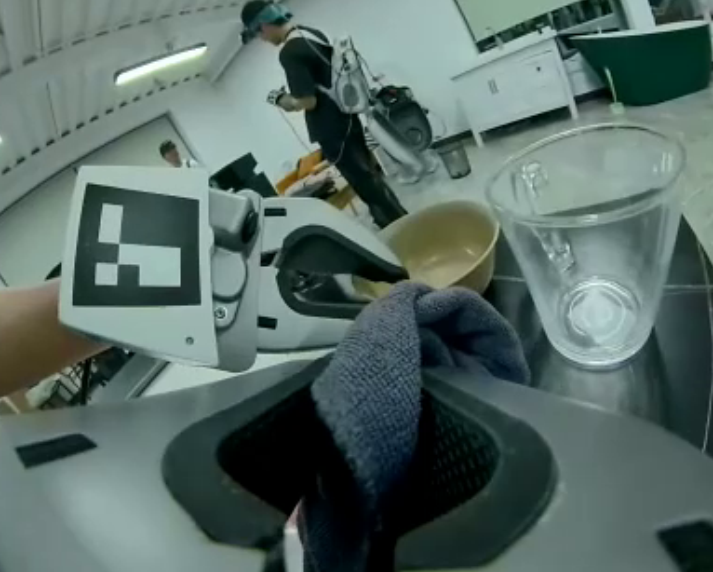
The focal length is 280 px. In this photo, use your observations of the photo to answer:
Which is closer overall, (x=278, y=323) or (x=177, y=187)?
(x=177, y=187)

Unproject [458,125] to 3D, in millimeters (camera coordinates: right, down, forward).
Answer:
(1193, -1795, 2753)

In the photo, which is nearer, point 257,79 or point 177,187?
point 177,187

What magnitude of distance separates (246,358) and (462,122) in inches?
134.36

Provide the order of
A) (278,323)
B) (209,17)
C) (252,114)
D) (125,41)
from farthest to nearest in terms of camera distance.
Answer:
(252,114) > (209,17) > (125,41) > (278,323)

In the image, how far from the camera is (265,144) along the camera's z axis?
4.431 m

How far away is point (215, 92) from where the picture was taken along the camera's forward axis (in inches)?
150.68

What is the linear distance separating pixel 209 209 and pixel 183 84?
534.6cm

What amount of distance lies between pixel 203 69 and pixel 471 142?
440.9 cm

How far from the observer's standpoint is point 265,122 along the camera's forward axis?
13.325 ft

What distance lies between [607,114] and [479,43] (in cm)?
146.7

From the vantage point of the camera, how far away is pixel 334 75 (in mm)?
1131

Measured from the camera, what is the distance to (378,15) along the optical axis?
86.21 inches

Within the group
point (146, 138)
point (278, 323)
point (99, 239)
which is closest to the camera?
point (99, 239)

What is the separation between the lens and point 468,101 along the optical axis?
7.057 feet

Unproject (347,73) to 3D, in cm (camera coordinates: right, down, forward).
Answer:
(-5.1, -102.8, 112.3)

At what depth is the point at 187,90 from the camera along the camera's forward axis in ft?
11.453

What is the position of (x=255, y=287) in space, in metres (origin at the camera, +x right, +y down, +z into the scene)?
(-0.052, 0.002, 0.143)

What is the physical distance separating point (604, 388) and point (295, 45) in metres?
1.565

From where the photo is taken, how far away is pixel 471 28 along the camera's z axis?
1.960m

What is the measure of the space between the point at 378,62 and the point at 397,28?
0.459 m

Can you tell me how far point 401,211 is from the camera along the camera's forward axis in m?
1.641

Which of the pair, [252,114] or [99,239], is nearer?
[99,239]
